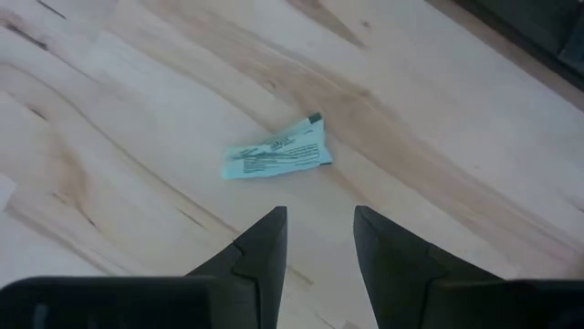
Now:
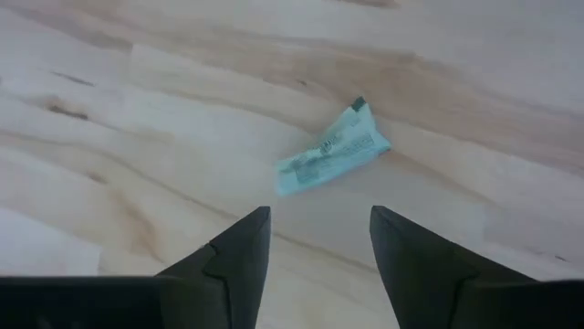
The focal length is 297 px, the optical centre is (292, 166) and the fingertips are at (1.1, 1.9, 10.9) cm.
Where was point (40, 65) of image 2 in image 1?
out of view
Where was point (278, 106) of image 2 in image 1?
[245, 98]
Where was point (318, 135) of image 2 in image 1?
[272, 134]
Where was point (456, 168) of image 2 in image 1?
[379, 195]
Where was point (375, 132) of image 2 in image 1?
[322, 145]
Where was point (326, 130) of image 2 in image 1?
[281, 131]
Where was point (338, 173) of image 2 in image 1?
[281, 171]
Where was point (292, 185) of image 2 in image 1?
[237, 172]
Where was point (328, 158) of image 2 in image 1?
[276, 155]
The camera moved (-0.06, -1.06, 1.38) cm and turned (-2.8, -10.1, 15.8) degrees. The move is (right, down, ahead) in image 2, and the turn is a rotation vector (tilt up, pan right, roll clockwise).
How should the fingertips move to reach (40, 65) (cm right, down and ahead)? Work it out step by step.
Same point in image 1: out of view, so can't triangulate
Depth ≈ 17.7 cm
Right of the camera ≈ -15.2 cm
Down from the camera ≈ -6.1 cm
Offset = (right, down, depth) − fingertips = (-15.2, -6.1, 17.7) − (1.1, 1.9, 10.9) = (-16.3, -8.0, 6.8) cm
Is that point where the fingertips would close? no
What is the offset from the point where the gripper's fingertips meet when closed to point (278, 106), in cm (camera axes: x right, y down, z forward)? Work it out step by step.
Same point in image 1: (245, 98)
Lens distortion: small
With the camera's turn undone = (245, 98) rotated by (2.8, 10.1, -15.8) degrees = (278, 92)
Disparity in y = 92 − 106 = -14 px
Pixels from centre = 92 − 166 = -74 px
Depth = (focal length × move down − pixels from centre × move ahead) ÷ disparity = (297 × (-1.06) − (-74) × 1.38) ÷ (-14) = (-314.82 − (-102.12)) ÷ (-14) = -212.7 ÷ (-14) = 15.2 cm
Right of the camera = (x − centre x) × depth ÷ focal length = (278 − 292) × 15.2 ÷ 297 = -0.7 cm
Down from the camera = (y − centre y) × depth ÷ focal length = (106 − 166) × 15.2 ÷ 297 = -3.1 cm
Offset = (right, down, depth) − fingertips = (-0.7, -3.1, 15.2) − (1.1, 1.9, 10.9) = (-1.8, -5.0, 4.3) cm
Is that point where the fingertips would close? no
